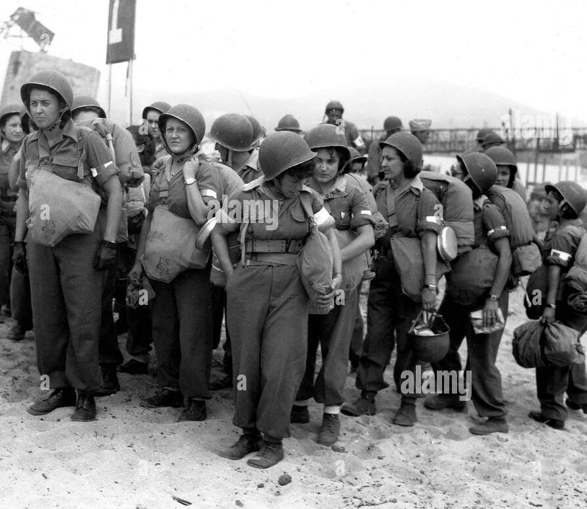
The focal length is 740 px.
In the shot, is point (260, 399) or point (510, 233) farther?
point (510, 233)

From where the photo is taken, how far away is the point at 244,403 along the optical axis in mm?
4246

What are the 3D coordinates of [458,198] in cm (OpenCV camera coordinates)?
(111, -38, 513)

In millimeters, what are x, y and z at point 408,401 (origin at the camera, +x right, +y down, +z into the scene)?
(801, 1022, 5274)

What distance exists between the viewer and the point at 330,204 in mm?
4765

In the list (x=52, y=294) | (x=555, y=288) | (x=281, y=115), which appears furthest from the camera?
(x=281, y=115)

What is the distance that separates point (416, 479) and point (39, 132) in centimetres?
304

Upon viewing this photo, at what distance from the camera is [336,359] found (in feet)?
15.5

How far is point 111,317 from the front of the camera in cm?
519

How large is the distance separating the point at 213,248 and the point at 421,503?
1814mm

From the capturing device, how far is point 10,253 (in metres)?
6.12

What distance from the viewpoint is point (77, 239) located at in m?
4.40

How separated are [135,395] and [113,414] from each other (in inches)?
17.8

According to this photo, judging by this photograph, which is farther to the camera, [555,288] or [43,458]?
[555,288]

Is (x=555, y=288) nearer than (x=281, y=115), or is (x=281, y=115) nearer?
(x=555, y=288)

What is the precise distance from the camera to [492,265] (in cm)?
521

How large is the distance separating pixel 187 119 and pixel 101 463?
2085 mm

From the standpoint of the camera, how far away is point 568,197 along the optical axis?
5386mm

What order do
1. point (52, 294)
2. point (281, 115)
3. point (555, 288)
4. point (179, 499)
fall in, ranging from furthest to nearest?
point (281, 115) → point (555, 288) → point (52, 294) → point (179, 499)

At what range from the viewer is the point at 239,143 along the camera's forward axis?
16.7 ft

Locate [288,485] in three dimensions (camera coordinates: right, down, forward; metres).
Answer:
(-0.03, 1.24, 4.03)

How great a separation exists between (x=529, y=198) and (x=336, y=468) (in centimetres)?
981

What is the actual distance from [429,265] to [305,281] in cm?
120
